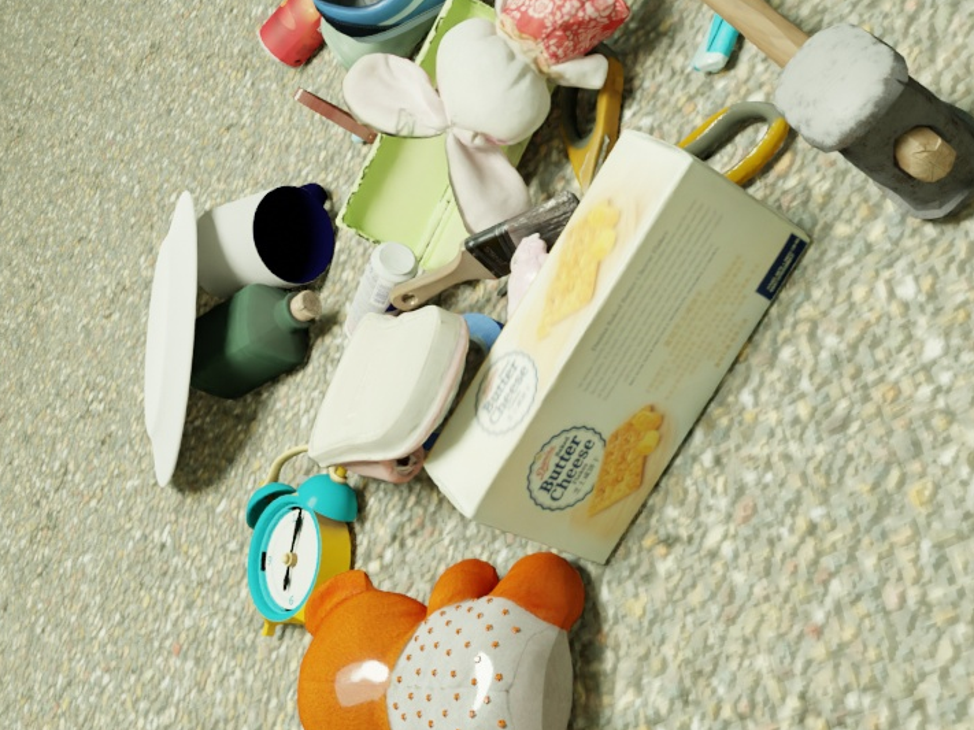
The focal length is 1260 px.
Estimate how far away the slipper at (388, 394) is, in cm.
75.4
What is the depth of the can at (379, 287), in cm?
85.6
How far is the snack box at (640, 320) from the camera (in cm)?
64.7
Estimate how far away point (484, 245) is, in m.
0.769
